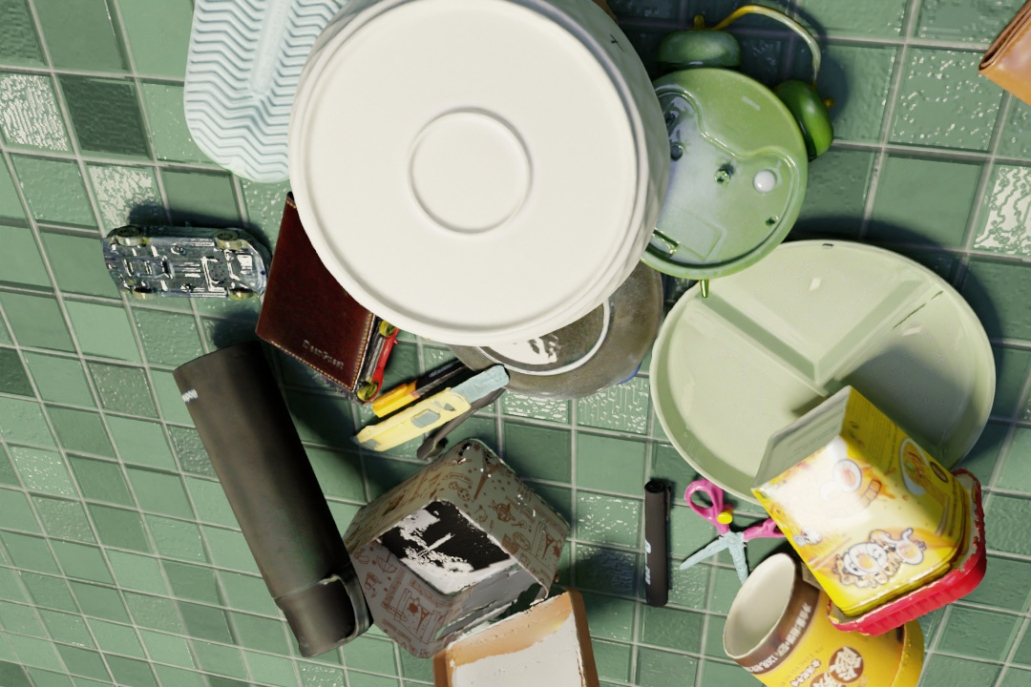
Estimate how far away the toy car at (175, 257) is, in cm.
65.4
